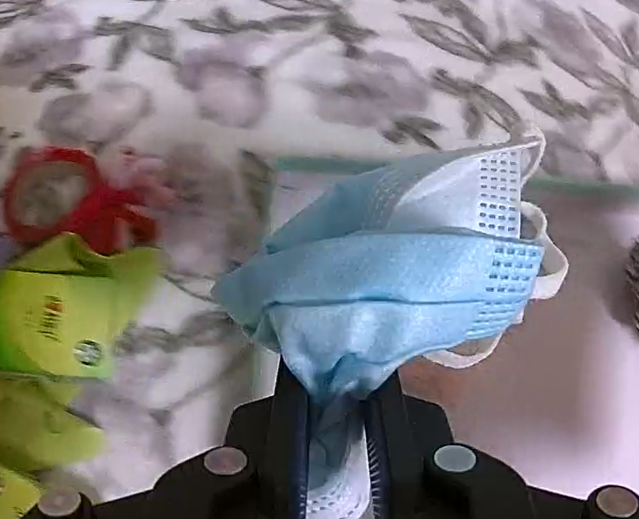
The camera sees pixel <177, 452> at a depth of 22.9 cm.
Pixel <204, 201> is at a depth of 27.0 cm.
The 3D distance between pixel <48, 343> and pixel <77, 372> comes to 1.8 cm.
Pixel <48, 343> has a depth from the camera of 20.7 cm.
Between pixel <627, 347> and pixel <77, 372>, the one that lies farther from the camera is pixel <627, 347>.
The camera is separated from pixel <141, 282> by 24.7 cm.
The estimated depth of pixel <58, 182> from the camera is 26.4 cm.
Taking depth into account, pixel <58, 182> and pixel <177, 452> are 15.5 cm apart.
